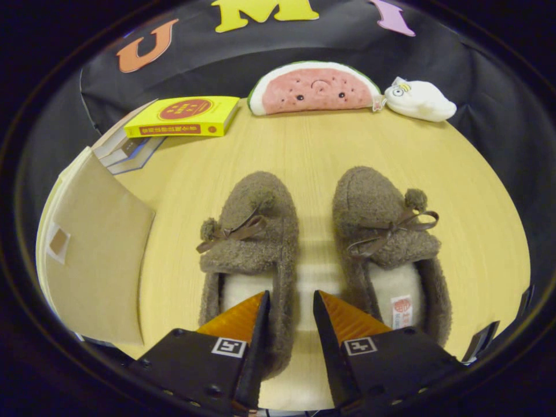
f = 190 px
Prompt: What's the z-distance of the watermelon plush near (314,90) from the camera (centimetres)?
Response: Around 30.1 centimetres.

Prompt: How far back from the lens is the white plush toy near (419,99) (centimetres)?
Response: Estimated at 25.7 centimetres.

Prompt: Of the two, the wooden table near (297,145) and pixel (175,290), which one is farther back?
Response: It would be the wooden table near (297,145).

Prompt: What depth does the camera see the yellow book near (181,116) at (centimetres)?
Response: That's 32.8 centimetres.

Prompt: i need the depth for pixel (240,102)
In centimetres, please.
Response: Approximately 47.9 centimetres.

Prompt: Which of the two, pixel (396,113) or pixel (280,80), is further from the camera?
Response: It's pixel (396,113).

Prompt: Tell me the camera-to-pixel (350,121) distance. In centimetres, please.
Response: 32.8 centimetres, roughly.

